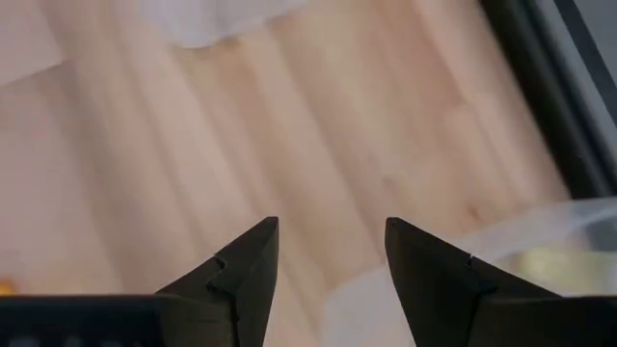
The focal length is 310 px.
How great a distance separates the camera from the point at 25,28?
0.183 metres

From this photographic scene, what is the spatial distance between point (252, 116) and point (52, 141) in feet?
0.384

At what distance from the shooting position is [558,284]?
19.7cm

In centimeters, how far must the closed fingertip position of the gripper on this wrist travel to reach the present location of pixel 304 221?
8.1

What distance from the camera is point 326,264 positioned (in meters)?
0.188

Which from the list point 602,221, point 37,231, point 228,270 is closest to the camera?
point 228,270

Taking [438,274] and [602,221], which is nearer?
[438,274]

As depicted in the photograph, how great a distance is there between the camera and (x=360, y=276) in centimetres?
18.9

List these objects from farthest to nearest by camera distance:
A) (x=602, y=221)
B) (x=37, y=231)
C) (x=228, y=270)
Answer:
(x=602, y=221)
(x=37, y=231)
(x=228, y=270)

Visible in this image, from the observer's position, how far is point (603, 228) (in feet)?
0.650

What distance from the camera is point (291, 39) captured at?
194mm

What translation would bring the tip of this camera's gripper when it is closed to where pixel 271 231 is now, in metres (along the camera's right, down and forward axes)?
(-0.021, -0.002, -0.018)

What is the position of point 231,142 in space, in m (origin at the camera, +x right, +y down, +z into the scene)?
(-0.045, -0.020, 0.188)

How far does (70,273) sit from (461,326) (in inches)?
8.02

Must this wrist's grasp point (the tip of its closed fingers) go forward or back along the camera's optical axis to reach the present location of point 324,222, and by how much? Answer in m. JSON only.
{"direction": "forward", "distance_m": 0.080}

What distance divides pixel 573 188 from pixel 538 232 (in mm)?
37

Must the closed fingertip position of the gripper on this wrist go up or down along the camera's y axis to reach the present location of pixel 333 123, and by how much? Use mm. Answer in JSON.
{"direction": "up", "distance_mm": 50}

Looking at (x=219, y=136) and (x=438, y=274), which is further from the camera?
(x=219, y=136)

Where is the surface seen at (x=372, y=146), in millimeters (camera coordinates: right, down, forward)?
(41, -18, 194)

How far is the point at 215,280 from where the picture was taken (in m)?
0.062

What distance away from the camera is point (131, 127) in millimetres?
184

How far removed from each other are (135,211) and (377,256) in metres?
0.147

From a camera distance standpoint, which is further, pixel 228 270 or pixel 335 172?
pixel 335 172

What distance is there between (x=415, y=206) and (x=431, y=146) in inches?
1.54

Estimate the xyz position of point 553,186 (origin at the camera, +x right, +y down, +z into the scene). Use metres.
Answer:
(0.160, 0.007, 0.201)

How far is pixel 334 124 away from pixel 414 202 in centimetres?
6.9

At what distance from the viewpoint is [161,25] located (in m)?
0.189
